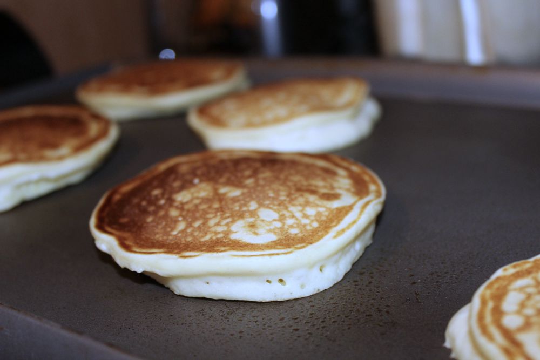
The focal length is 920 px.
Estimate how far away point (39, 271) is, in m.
0.359
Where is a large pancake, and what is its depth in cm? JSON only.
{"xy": [241, 222], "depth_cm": 34.2}
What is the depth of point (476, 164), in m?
0.412
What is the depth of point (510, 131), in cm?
44.0
